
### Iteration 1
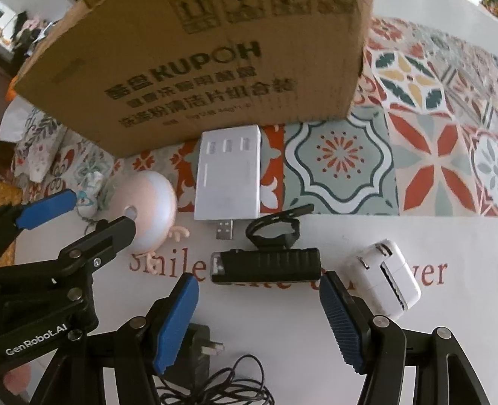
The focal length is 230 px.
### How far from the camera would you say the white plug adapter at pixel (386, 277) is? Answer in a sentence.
It's about 4.1 inches away.

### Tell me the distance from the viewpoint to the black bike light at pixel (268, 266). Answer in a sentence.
The camera is 5.4 inches from the black bike light at pixel (268, 266).

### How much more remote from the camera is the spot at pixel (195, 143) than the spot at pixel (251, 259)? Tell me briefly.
Around 2.5 inches, I think.

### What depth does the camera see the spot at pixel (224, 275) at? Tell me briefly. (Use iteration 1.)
About 5.6 inches from the camera.


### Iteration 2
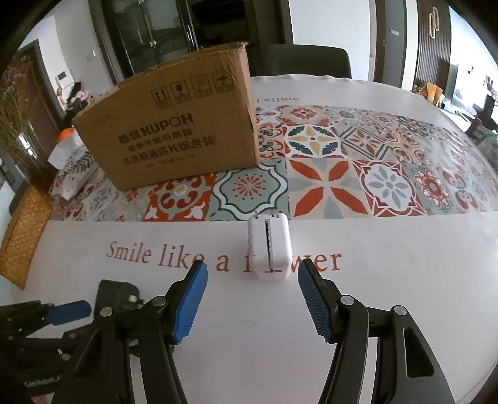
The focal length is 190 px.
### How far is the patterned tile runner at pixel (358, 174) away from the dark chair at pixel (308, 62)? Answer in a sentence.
It comes to 27.5 inches.

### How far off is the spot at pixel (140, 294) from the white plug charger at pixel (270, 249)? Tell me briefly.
Looks like 5.7 inches.

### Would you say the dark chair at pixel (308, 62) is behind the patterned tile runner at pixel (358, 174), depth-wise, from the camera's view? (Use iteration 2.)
yes

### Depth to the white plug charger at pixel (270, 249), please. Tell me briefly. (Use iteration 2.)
5.1 inches from the camera.

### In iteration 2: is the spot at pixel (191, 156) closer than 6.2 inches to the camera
no

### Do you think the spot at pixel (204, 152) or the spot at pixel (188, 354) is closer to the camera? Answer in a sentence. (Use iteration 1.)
That's the spot at pixel (188, 354).

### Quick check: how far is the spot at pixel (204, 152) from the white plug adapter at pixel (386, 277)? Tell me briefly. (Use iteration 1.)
Estimated: 6.1 inches.

